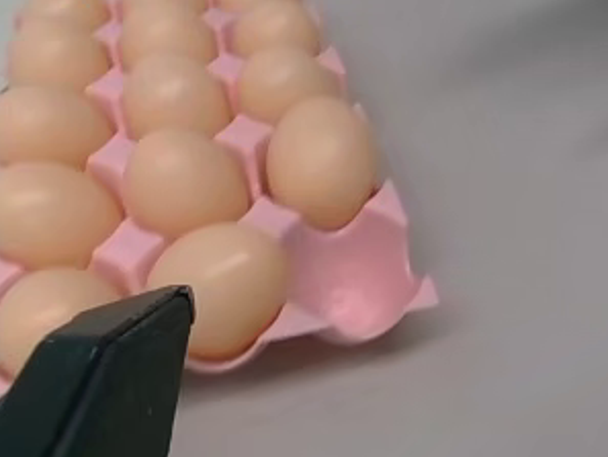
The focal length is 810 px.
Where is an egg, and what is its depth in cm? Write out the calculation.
Location: (232, 265)
Edges: (194, 232), (257, 337)
Span in pixels = √((257 - 194)² + (337 - 232)²) = 122 px
Real span ≈ 3.7 cm
Depth = focal length × real span / span in pixels = 810 × 3.7 / 122 = 24.6 cm
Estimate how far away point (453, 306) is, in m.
0.284
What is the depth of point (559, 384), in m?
0.260
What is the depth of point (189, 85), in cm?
30.0
